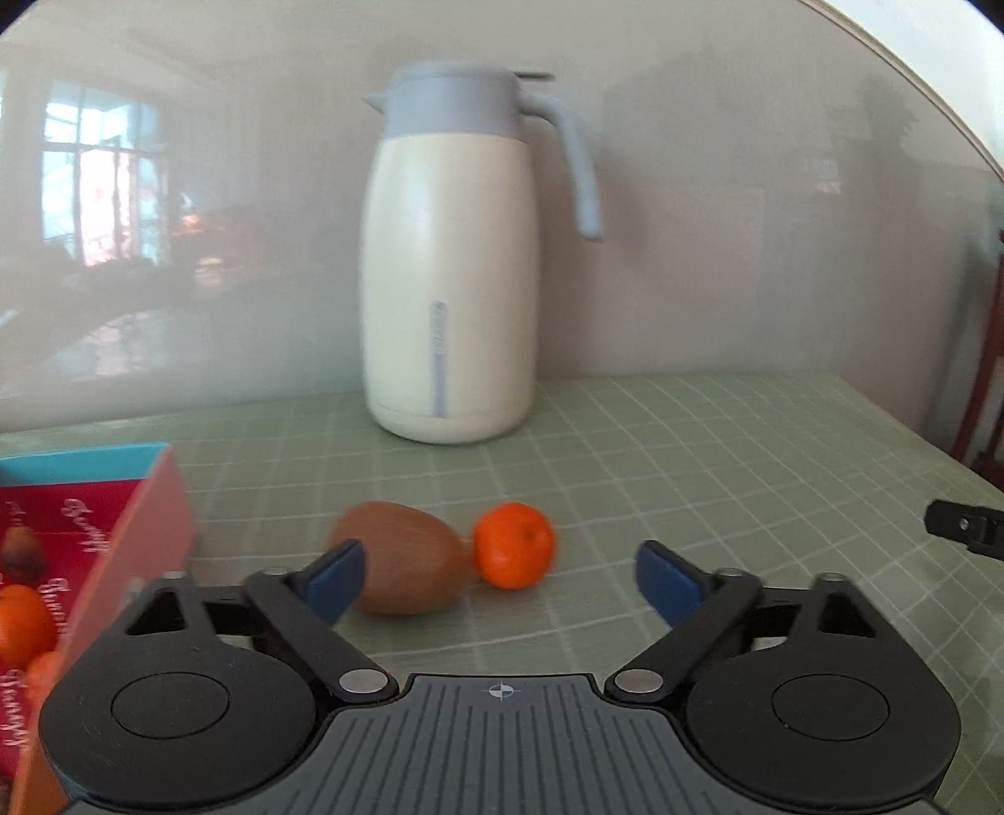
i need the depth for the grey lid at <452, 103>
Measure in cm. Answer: approx. 23.6 centimetres
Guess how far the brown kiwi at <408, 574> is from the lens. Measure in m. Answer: approx. 0.173 metres
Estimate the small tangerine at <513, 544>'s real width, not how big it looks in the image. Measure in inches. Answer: approx. 1.4 inches
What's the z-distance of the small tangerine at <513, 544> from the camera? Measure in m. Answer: approx. 0.194 metres
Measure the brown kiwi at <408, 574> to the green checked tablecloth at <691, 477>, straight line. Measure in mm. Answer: approx. 205 millimetres
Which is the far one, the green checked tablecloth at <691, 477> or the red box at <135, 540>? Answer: the green checked tablecloth
